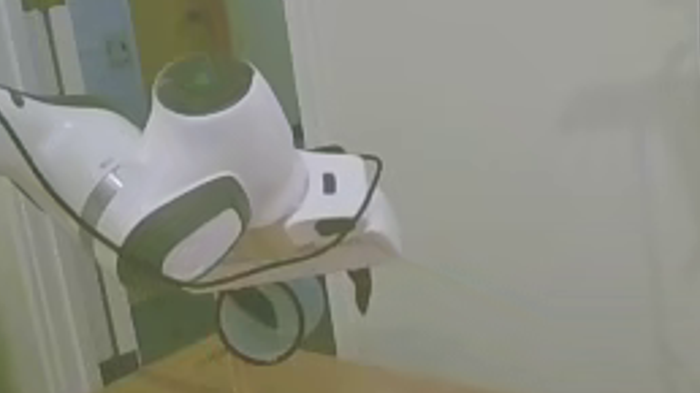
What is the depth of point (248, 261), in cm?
91.2
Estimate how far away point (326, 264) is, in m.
0.923
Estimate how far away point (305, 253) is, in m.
0.908
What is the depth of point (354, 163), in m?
0.876
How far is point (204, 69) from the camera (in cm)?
75.4
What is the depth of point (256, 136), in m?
0.757
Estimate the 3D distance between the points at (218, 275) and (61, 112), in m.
0.212
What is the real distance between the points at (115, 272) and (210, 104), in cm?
13.7
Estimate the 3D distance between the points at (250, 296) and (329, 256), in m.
0.103
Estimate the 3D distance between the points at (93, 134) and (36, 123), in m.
0.042
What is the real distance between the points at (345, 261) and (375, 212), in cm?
6.6
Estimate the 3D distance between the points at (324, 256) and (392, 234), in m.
0.065
